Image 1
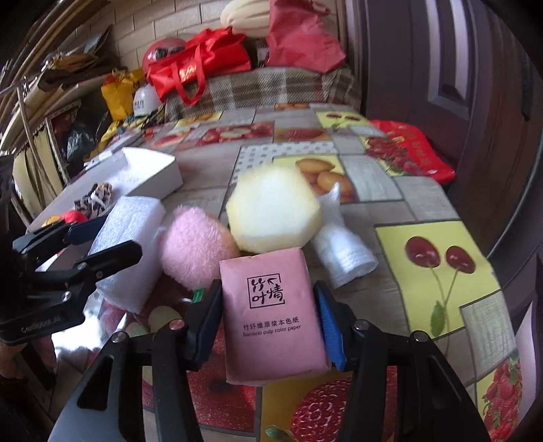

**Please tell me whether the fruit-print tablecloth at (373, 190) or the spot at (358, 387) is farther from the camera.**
The fruit-print tablecloth at (373, 190)

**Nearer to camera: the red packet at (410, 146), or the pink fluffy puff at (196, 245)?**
The pink fluffy puff

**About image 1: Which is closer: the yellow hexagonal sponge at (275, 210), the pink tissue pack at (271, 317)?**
The pink tissue pack

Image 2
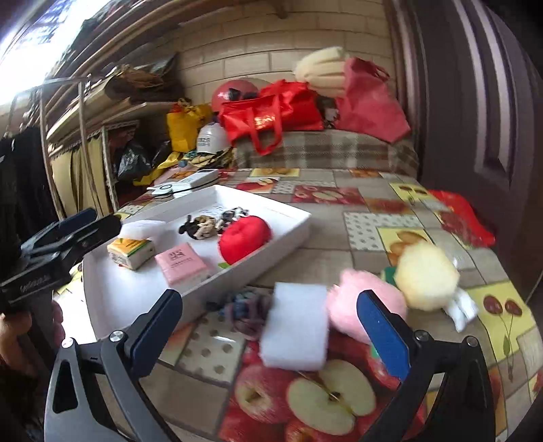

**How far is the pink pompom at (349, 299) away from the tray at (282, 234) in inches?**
Around 4.5 inches

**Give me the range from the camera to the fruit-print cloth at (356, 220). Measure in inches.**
Around 13.8 inches

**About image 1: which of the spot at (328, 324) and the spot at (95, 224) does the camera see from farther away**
The spot at (95, 224)

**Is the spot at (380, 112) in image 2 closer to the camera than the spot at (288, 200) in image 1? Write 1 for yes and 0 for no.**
0

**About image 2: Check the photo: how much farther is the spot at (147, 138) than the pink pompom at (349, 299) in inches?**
Around 34.1 inches

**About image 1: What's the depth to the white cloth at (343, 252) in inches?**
Around 5.1 inches

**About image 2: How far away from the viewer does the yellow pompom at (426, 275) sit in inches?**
Around 5.6 inches

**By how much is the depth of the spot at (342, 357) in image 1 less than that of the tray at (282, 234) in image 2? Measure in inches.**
7.3 inches

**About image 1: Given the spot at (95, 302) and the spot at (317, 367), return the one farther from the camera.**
The spot at (95, 302)

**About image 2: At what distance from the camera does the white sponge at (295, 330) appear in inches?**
Around 6.1 inches

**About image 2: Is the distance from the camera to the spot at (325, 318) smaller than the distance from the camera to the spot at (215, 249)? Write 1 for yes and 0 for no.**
1

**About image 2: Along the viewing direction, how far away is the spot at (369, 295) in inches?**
Around 3.8 inches

